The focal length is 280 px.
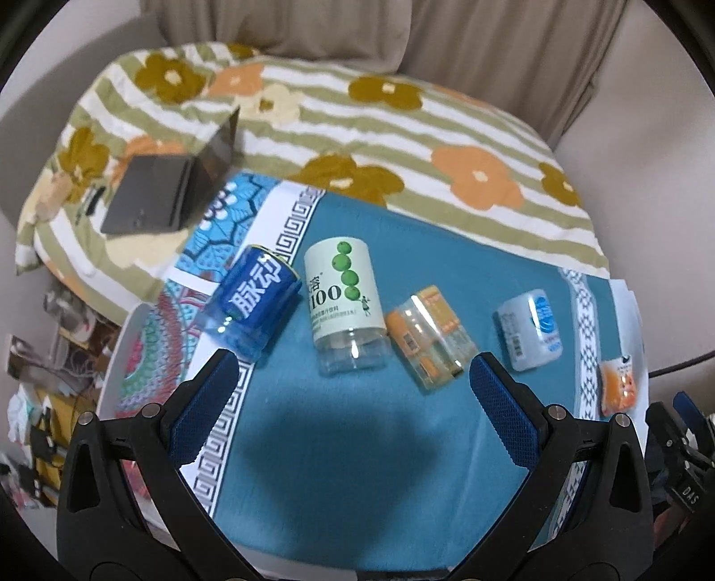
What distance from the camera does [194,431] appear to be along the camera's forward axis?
68 millimetres

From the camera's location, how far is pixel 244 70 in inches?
31.79

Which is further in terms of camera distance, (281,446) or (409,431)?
(409,431)

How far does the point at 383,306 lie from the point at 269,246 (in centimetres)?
13.8

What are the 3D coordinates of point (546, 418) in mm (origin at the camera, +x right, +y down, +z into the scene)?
(60, 45, 62)

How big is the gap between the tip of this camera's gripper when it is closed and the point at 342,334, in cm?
7.5

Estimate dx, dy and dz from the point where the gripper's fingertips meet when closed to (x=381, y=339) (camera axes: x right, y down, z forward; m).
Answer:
(0.021, 0.018, 0.088)

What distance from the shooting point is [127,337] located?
19.1 centimetres

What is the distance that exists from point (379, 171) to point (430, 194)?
13.8 cm

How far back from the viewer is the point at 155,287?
0.453 m

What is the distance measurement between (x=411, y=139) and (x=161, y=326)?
0.747 meters

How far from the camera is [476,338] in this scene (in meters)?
0.276

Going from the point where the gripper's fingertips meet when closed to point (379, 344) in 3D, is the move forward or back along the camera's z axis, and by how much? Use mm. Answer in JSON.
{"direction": "forward", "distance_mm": 87}

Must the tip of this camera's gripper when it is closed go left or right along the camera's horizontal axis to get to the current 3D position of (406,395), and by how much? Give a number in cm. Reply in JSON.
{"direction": "right", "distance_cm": 4.8}

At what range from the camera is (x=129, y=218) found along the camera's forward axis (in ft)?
1.509

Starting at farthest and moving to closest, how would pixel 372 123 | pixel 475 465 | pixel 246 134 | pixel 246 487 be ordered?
pixel 372 123 > pixel 246 134 > pixel 475 465 > pixel 246 487

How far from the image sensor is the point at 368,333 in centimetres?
20.9

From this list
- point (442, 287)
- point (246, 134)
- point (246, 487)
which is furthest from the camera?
point (246, 134)

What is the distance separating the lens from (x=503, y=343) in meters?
0.277

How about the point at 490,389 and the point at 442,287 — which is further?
the point at 442,287

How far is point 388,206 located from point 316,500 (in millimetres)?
549

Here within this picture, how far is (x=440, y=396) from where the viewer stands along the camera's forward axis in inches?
9.56

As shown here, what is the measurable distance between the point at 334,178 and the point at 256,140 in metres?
0.263

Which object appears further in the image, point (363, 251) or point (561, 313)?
point (561, 313)

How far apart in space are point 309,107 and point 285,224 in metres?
0.645

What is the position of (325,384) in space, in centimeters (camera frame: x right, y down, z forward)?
(-2.8, 10.0, 23.6)

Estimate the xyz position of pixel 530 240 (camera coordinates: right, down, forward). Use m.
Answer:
(0.445, -0.085, 0.600)
